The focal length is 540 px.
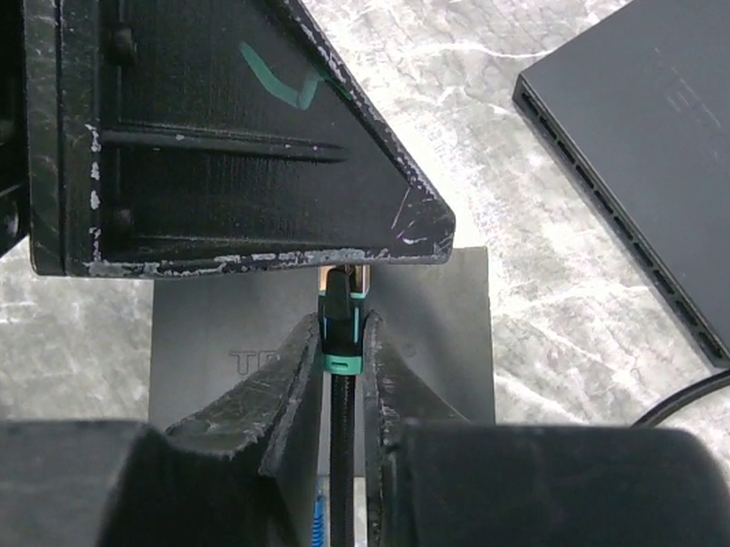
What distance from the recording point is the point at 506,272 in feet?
0.852

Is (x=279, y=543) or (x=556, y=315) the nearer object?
(x=279, y=543)

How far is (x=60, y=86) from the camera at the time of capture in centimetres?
8.1

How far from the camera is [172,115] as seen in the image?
0.098m

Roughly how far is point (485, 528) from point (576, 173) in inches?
10.12

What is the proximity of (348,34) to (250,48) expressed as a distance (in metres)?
0.208

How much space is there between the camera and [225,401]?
88mm

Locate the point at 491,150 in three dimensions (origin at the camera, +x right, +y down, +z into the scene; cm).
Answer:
(6.4, -6.2, 26.8)

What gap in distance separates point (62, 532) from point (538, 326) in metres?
0.245

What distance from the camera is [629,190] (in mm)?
232

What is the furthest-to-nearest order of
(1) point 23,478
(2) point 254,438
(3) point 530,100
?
(3) point 530,100 → (2) point 254,438 → (1) point 23,478

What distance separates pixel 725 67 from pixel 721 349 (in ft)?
0.403

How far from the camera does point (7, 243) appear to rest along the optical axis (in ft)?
0.256

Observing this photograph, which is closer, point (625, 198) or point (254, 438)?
point (254, 438)

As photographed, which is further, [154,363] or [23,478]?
[154,363]

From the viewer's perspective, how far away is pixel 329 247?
0.118 meters

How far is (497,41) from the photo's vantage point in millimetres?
275

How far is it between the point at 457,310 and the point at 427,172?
0.252ft

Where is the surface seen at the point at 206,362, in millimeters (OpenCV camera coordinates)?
(-76, 43, 259)

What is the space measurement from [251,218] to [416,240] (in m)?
0.039

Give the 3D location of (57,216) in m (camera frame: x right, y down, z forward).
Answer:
(-0.050, -0.009, 0.086)

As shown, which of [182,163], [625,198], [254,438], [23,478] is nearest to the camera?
[23,478]

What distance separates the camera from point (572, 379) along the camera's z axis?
24.9 cm
